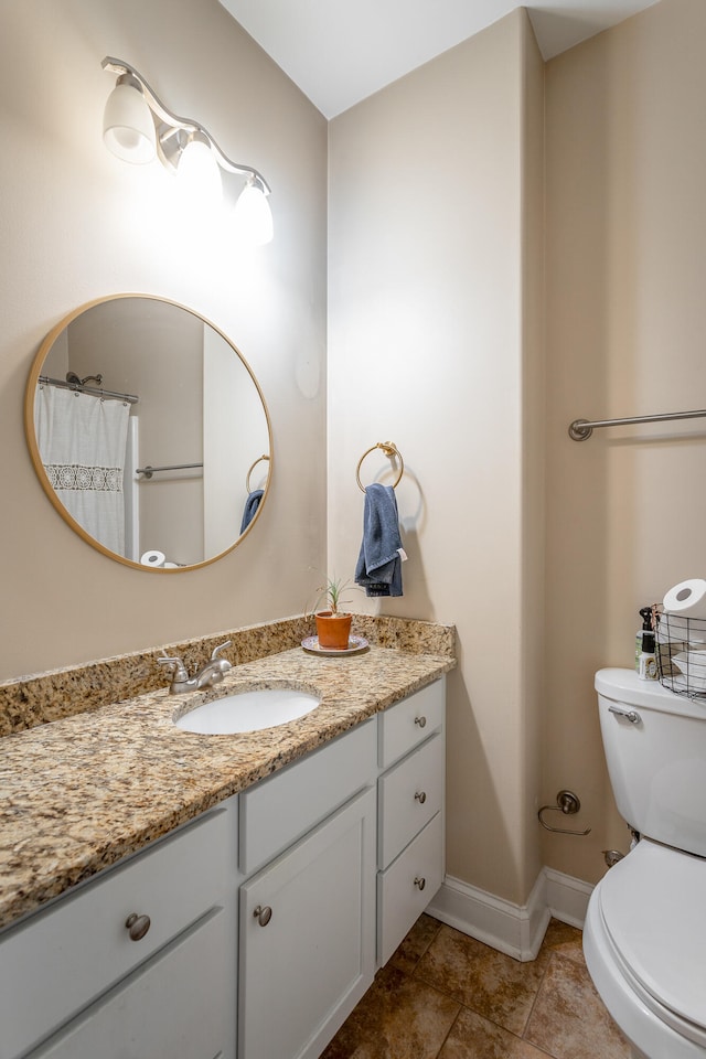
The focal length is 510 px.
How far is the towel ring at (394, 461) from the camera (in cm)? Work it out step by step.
Opposite edges: (393, 442), (393, 490)
True size ≈ 15.7 cm
Size in the image = 490 − 442 = 48 px
Depth = focal length × true size / size in the image = 510 × 15.7 / 48 = 166.8 cm
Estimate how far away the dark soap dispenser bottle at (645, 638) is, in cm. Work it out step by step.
Opposite edges: (644, 607), (646, 679)
True size ≈ 20.0 cm
Size in the image = √((646 − 644)² + (679 − 607)²) = 72 px
Depth = focal length × true size / size in the image = 510 × 20.0 / 72 = 141.7 cm
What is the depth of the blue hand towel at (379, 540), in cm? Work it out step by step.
Opposite edges: (381, 484), (378, 597)
True size ≈ 35.1 cm
Size in the image = √((381 − 378)² + (597 − 484)²) = 113 px
Depth = focal length × true size / size in the image = 510 × 35.1 / 113 = 158.4 cm
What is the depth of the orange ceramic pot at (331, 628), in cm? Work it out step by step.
Opposite edges: (332, 611), (332, 650)
True size ≈ 12.0 cm
Size in the image = 650 − 611 = 39 px
Depth = focal length × true size / size in the image = 510 × 12.0 / 39 = 156.9 cm
